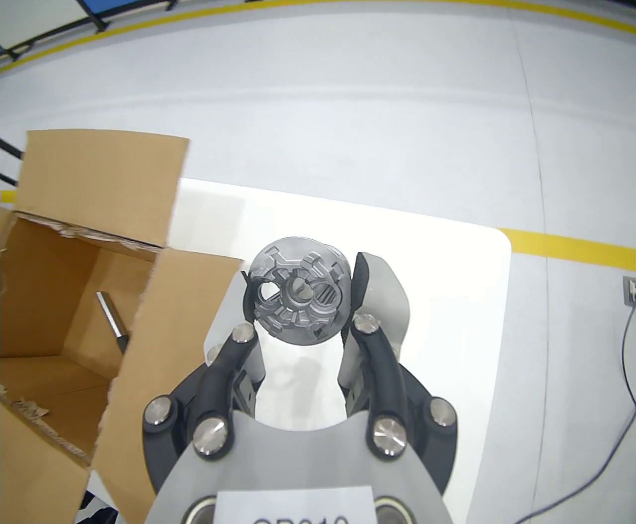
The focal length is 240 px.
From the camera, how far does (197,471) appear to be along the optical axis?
0.052 m

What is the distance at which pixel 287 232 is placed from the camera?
0.409 meters

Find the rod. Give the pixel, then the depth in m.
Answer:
[112, 320], 0.407 m

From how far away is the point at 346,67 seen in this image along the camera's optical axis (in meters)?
1.251

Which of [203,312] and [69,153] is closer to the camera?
[203,312]

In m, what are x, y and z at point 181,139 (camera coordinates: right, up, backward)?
(-0.138, 0.133, -0.255)

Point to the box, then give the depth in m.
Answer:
[55,258], 0.393 m

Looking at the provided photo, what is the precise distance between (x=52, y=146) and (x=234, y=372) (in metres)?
0.435

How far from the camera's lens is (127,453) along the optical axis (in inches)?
8.03

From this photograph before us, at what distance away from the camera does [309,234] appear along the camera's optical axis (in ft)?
1.316

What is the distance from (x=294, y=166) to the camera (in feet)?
3.741

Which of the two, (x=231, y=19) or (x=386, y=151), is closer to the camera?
(x=386, y=151)

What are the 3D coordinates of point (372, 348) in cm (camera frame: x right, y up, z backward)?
(2.1, -2.8, -7.8)

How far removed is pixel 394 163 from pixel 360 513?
1195mm

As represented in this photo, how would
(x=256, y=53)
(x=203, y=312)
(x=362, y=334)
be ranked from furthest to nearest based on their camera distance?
(x=256, y=53) > (x=203, y=312) > (x=362, y=334)

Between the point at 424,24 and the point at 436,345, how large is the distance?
1832 mm

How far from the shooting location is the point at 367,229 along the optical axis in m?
0.390

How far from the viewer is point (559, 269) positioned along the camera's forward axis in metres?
0.833

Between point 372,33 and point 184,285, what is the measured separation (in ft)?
5.880
